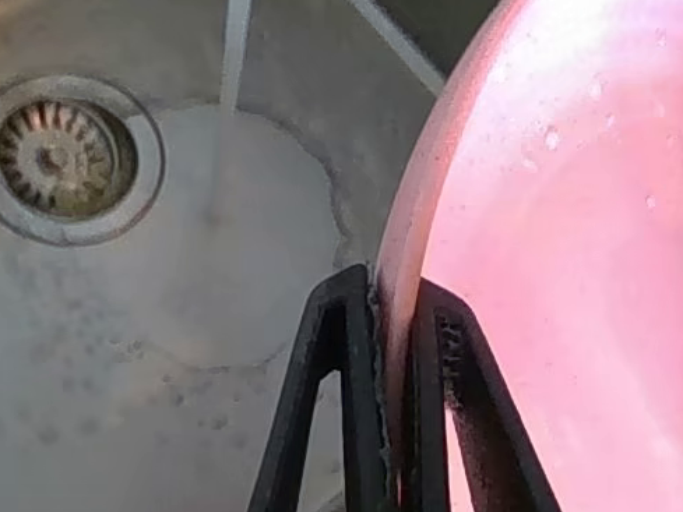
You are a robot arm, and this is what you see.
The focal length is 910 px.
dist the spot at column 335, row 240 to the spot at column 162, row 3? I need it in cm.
Around 19.8cm.
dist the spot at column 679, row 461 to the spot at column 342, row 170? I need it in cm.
Around 42.5cm.
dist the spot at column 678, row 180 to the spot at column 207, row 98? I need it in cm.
Around 43.7cm.
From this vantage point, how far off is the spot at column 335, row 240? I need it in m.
Maybe 0.586m.
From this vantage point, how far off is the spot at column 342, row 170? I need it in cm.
60.6cm or so.
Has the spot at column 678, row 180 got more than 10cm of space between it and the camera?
yep
